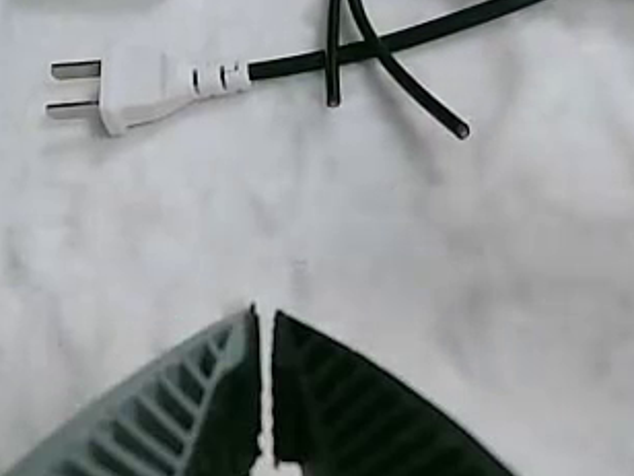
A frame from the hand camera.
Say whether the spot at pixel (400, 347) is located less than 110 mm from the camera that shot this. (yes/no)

no

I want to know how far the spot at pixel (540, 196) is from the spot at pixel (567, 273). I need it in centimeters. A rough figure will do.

2

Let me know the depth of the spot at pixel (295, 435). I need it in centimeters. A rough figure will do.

12

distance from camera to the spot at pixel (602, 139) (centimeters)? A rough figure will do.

21

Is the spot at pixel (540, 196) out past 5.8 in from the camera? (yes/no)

yes

